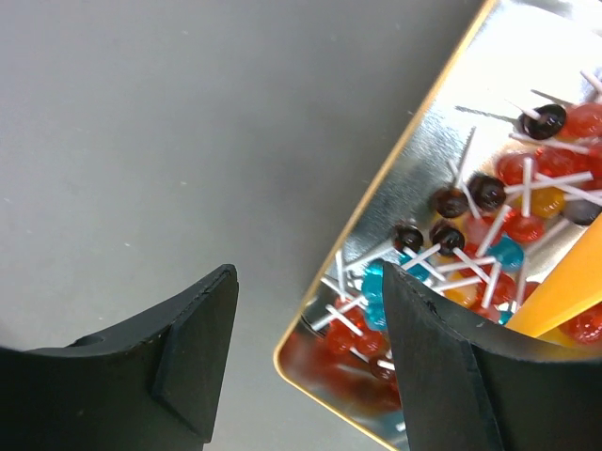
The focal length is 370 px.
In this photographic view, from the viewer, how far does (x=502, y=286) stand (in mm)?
164

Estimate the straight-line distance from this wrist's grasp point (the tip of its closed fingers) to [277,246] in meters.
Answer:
0.05

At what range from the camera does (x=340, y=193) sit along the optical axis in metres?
0.18

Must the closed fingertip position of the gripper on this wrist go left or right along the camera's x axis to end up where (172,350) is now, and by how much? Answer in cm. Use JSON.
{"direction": "left", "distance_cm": 3.1}

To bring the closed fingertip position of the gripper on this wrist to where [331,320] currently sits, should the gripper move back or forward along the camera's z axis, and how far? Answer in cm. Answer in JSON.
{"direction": "forward", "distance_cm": 4.9}

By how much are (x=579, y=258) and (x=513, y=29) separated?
0.11 meters

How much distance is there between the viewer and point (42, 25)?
19.8 centimetres

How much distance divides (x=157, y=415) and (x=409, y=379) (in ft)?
0.23

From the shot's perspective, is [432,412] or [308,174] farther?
[308,174]

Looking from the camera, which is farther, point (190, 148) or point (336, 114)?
point (190, 148)

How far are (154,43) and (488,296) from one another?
0.20 m

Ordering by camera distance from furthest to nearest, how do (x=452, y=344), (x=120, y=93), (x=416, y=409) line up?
(x=120, y=93) > (x=416, y=409) > (x=452, y=344)

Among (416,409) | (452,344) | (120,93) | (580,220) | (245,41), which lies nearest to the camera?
(452,344)

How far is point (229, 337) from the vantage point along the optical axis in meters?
0.14

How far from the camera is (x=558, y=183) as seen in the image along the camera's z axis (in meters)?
0.15

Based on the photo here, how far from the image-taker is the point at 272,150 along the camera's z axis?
0.19 meters

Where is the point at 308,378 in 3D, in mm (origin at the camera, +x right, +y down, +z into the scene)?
(2, 86, 207)

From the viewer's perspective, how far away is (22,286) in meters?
0.25

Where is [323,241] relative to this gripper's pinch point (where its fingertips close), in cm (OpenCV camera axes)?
(0.8, -1.1, 4.1)

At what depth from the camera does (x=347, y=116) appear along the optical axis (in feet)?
0.57

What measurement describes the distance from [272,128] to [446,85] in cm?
8.3

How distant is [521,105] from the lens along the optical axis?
0.15m

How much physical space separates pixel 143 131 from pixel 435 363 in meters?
0.18

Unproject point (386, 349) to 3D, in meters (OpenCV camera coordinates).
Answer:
(0.042, 0.064, 0.190)

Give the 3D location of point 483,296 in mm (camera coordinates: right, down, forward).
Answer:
(81, 32, 167)

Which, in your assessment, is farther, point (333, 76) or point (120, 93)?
point (120, 93)

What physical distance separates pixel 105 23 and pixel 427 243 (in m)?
0.20
